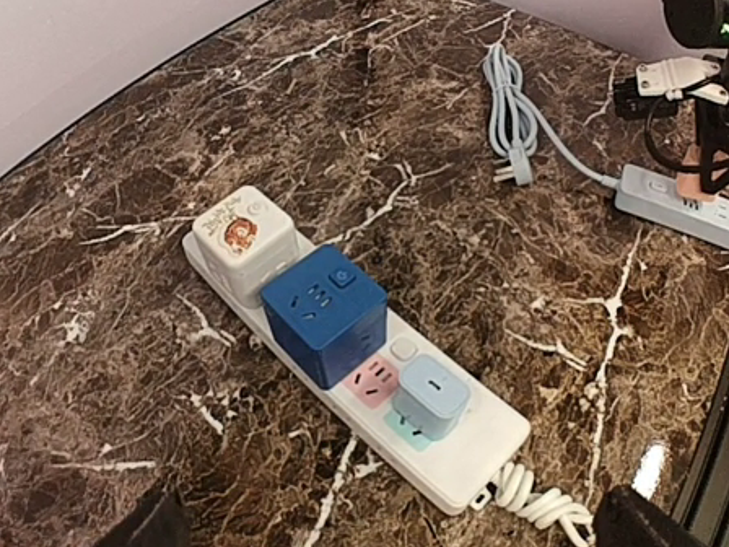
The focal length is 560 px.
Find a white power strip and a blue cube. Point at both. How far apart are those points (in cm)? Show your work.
White power strip: pixel (648, 194), depth: about 49.0 cm
Blue cube: pixel (326, 308), depth: about 33.2 cm
Offset in the image plane: about 29.5 cm
Depth offset = 49.0 - 33.2 = 15.8 cm
Distance = sqrt(offset in the image plane^2 + depth offset^2) = sqrt(29.5^2 + 15.8^2) = 33.5 cm
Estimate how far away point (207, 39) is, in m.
0.725
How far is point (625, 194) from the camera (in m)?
0.494
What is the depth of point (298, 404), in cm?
38.3
